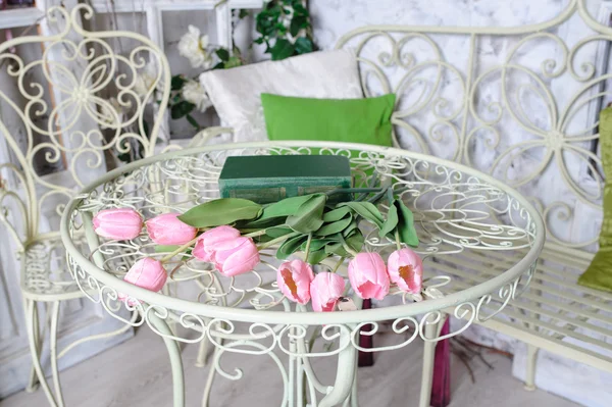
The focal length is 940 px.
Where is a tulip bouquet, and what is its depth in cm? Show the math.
Pixel: (286, 234)
Opposite edges: (96, 231), (417, 255)
Span in the image = √((417 - 96)² + (255 - 231)²) = 322 px
True span ≈ 48.2 cm
Distance from the camera = focal length · true span / span in the image = 940 · 48.2 / 322 = 140.7 cm
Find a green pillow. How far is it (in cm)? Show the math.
Pixel: (329, 118)
Opposite edges: (263, 113), (390, 121)
Span in the image = √((390 - 263)² + (121 - 113)²) = 127 px
True span ≈ 29.2 cm
Distance from the camera = focal length · true span / span in the image = 940 · 29.2 / 127 = 216.1 cm
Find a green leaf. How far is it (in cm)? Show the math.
Pixel: (220, 212)
Opposite edges: (179, 218), (260, 206)
Span in the image = √((260 - 179)² + (218 - 206)²) = 82 px
True span ≈ 12.6 cm
Distance from the camera = focal length · true span / span in the image = 940 · 12.6 / 82 = 144.4 cm
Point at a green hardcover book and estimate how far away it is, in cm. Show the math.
Pixel: (284, 176)
Opposite edges: (219, 180), (350, 173)
Span in the image = √((350 - 219)² + (180 - 173)²) = 131 px
True span ≈ 21.4 cm
Distance from the camera = focal length · true span / span in the image = 940 · 21.4 / 131 = 153.6 cm
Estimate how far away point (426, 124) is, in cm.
232.7
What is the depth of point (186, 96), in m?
2.336
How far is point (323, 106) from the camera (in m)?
2.182
